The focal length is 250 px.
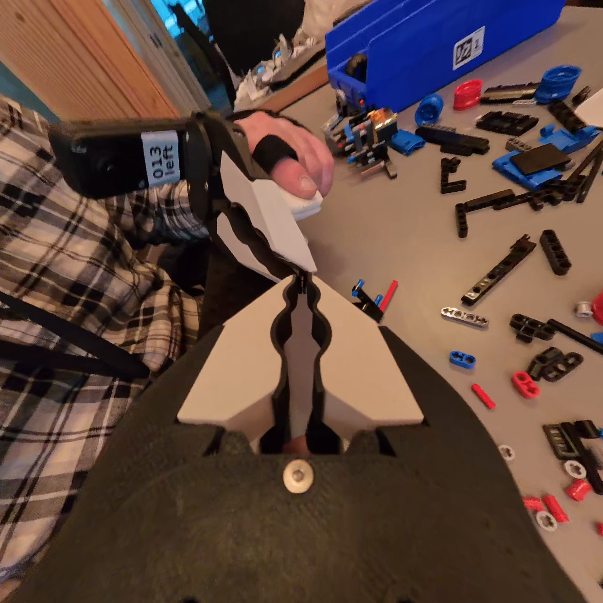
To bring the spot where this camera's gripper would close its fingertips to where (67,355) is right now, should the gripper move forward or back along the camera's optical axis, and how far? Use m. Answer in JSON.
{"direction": "forward", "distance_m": 0.038}

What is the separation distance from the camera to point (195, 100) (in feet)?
14.65

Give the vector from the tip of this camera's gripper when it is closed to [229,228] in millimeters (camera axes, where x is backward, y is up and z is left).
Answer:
(-37, 40, 55)

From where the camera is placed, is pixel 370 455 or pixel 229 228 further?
pixel 229 228

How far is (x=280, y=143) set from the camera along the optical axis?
16.8 centimetres

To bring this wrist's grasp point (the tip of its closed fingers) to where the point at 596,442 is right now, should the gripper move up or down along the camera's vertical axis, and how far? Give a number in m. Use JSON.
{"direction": "down", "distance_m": 0.087}

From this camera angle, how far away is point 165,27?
4.07 metres

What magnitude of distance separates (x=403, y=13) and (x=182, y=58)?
5.82 m

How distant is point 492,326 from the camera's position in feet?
0.59

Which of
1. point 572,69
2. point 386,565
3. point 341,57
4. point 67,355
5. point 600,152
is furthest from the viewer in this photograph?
point 341,57

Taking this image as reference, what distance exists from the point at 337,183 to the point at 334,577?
1.281 ft

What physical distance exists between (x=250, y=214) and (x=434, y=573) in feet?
0.54

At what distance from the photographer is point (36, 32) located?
0.44 meters

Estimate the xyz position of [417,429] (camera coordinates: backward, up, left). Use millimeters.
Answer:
(-62, -31, -29)

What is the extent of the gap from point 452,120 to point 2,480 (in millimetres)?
545

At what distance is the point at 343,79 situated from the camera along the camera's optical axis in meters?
0.44

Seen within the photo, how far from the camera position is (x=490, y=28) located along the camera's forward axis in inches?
13.49

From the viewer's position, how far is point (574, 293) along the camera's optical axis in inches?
6.72

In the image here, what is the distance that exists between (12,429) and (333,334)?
21.7 cm

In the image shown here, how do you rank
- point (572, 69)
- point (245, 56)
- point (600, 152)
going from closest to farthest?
point (600, 152)
point (572, 69)
point (245, 56)

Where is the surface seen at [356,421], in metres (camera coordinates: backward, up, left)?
(-0.066, -0.031, -0.014)

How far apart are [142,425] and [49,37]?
755mm

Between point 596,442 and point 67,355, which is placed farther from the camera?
point 67,355

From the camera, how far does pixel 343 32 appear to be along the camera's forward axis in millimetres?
458

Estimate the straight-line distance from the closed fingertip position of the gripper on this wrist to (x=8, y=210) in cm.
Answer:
24.7

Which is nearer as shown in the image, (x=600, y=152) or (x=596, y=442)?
(x=596, y=442)

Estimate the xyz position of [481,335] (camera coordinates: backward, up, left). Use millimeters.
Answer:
(-180, -24, -128)
